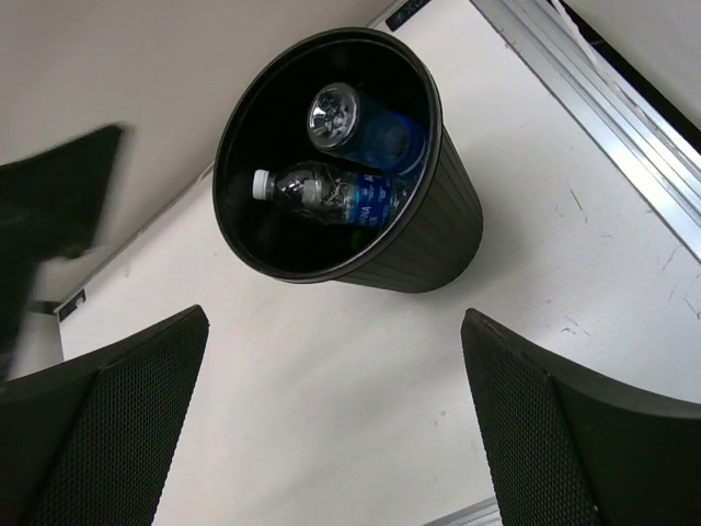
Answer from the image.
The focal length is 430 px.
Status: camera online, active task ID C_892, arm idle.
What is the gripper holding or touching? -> The gripper does not appear to be holding or touching anything.
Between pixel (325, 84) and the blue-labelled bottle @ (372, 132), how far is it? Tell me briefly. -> I'd say 4.3 in.
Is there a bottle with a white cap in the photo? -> Yes, there is a bottle with a white cap.
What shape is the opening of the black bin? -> The opening of the bin is round.
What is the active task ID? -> C_892
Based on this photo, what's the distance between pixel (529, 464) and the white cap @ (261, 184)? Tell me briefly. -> I get 16.0 in.
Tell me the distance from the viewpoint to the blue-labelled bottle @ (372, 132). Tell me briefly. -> About 15.1 in from the camera.
